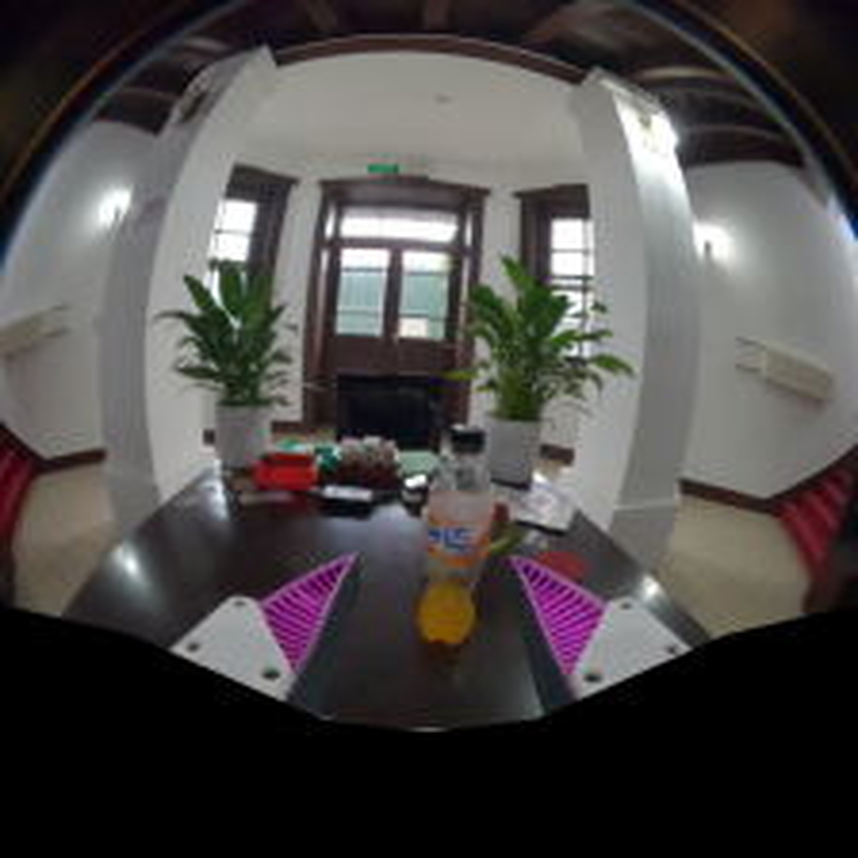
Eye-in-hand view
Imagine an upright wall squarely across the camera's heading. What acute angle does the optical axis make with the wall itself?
77°
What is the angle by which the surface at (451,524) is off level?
81°
